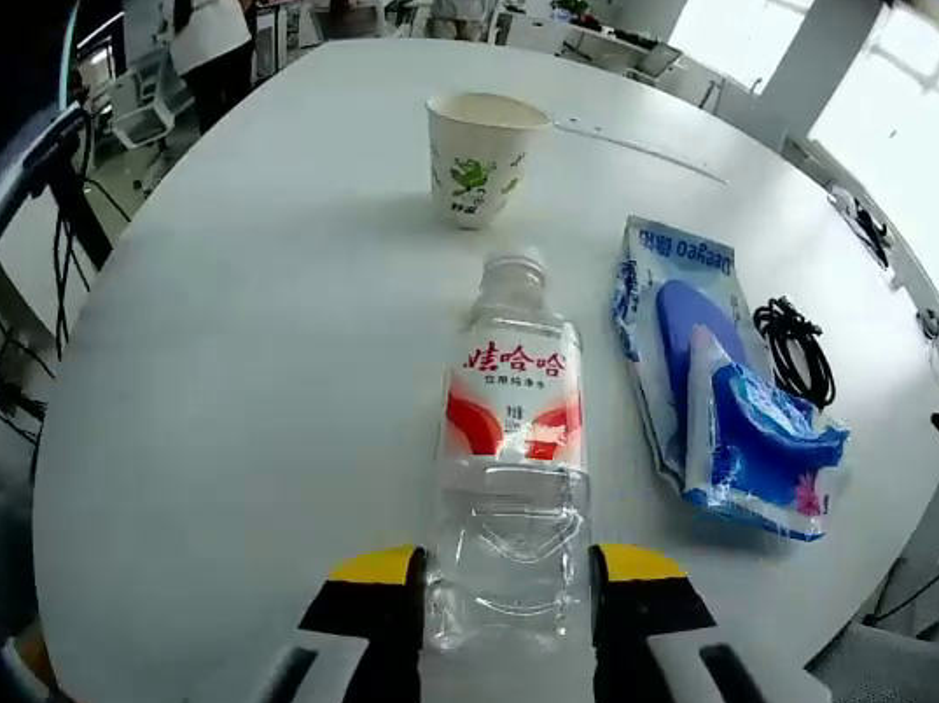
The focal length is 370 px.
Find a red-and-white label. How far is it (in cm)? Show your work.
Location: (514, 406)
Edge pixels: (448, 399), (581, 399)
Apparent size = 581 - 448 = 133 px
Real size ≈ 4.4 cm
Distance from the camera = focal length * real size / apparent size = 370 * 4.4 / 133 = 12.2 cm
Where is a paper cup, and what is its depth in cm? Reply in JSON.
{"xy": [483, 132], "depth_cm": 16.2}
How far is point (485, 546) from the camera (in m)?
0.095
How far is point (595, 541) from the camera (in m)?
0.157
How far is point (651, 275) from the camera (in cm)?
23.6
